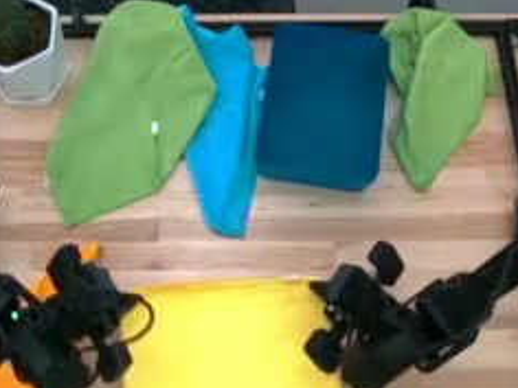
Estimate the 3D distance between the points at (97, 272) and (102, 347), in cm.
9.6
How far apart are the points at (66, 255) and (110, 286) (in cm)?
9.8
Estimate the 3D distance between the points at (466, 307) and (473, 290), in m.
0.024
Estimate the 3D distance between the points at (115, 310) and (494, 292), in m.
0.461
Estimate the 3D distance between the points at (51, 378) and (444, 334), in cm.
44.1
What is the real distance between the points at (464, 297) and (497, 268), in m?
0.062
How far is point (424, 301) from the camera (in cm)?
80.9
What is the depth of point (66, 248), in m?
0.924
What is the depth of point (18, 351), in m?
0.785
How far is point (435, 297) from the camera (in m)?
0.797
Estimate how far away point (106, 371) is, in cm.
86.3
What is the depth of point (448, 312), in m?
0.788
